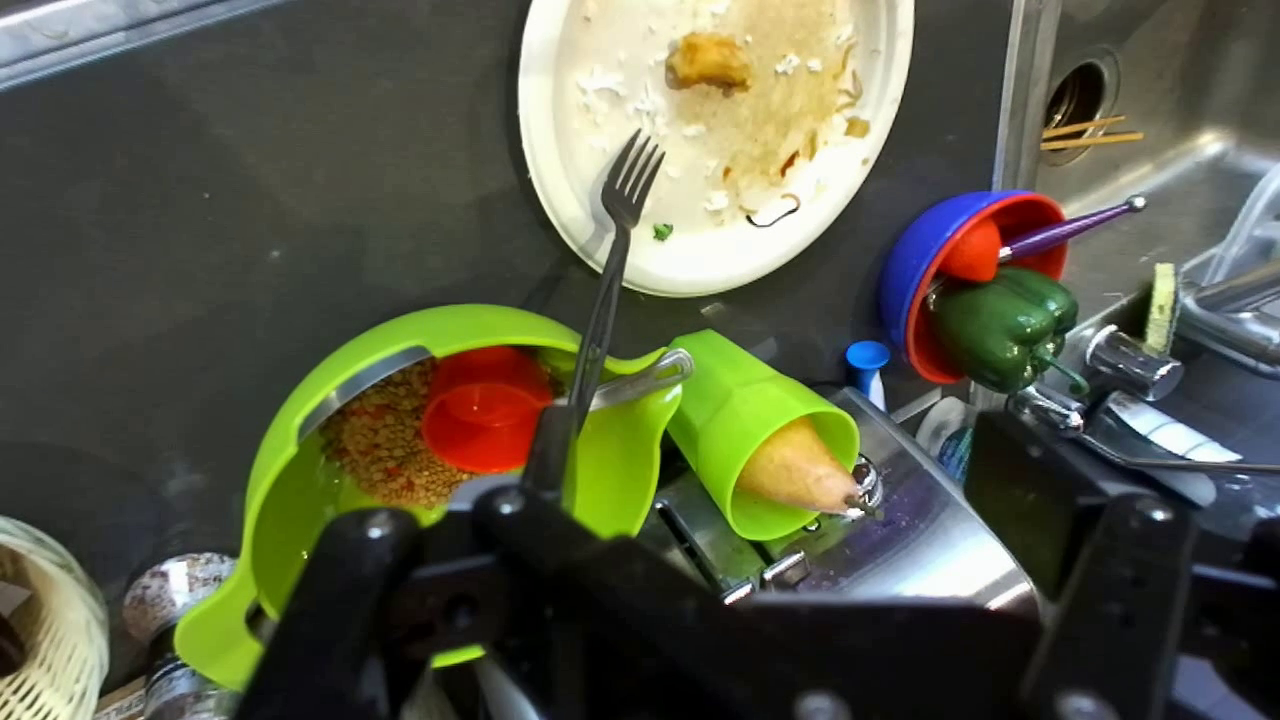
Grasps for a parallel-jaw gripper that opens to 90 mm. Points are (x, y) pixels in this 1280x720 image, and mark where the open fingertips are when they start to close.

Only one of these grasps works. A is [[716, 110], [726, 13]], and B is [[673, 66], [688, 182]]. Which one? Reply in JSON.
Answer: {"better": "A", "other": "finger_hits_object"}

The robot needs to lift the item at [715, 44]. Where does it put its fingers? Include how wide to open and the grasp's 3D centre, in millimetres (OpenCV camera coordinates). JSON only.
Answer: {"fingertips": [[657, 65], [753, 62]], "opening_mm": 55, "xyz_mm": [32, -144, 358]}

